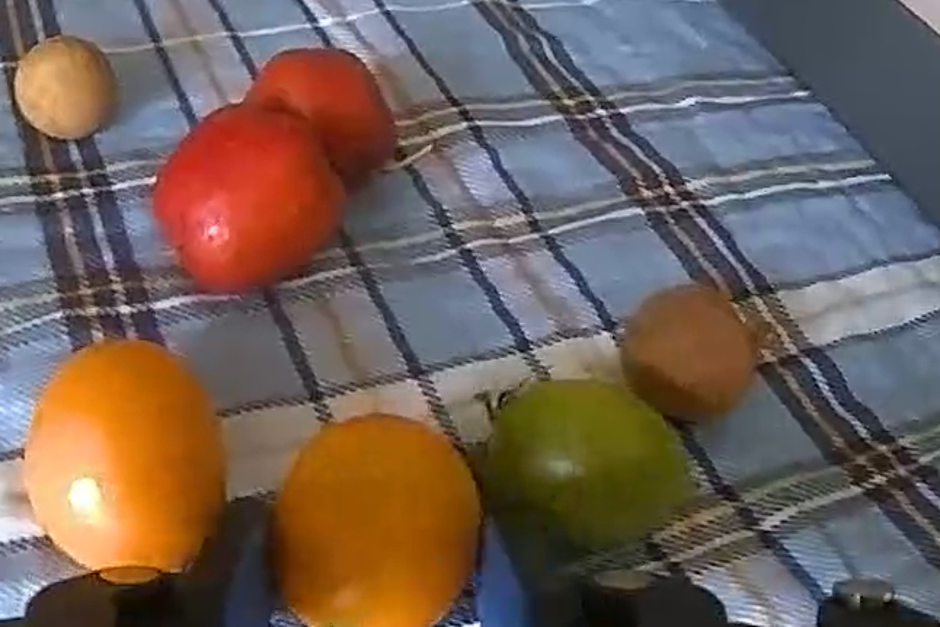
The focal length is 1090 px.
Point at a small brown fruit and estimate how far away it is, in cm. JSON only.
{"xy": [69, 88], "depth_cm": 22.9}
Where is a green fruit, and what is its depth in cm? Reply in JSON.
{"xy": [578, 456], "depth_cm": 16.5}
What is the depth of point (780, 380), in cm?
20.7
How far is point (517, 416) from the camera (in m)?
0.170
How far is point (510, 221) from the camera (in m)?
0.232
